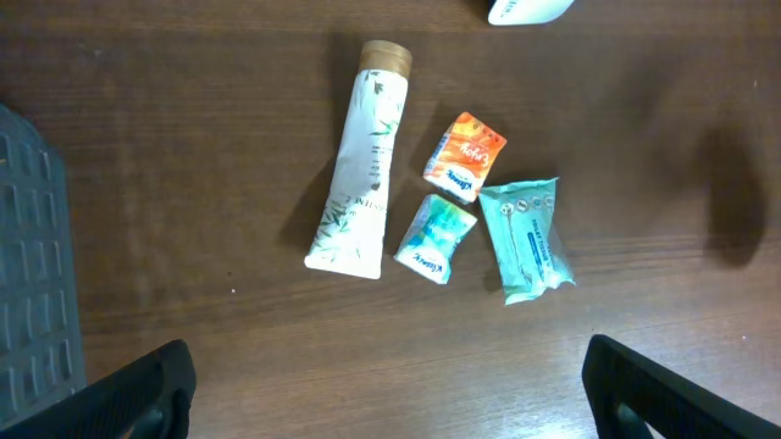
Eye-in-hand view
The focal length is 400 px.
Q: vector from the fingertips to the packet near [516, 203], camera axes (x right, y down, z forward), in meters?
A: [0.123, -0.051, 0.291]
